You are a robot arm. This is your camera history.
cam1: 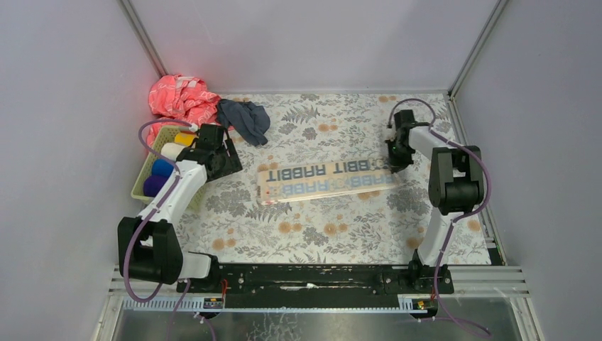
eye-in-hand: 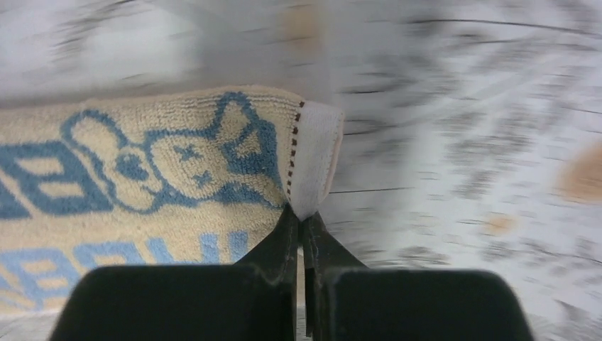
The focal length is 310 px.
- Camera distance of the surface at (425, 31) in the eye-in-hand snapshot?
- 4.2in
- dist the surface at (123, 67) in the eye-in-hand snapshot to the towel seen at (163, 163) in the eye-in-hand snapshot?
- 1.6in
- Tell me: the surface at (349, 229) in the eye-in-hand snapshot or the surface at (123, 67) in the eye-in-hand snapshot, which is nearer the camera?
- The surface at (123, 67) in the eye-in-hand snapshot
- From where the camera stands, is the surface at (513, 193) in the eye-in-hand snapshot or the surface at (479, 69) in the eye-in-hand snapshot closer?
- The surface at (479, 69) in the eye-in-hand snapshot
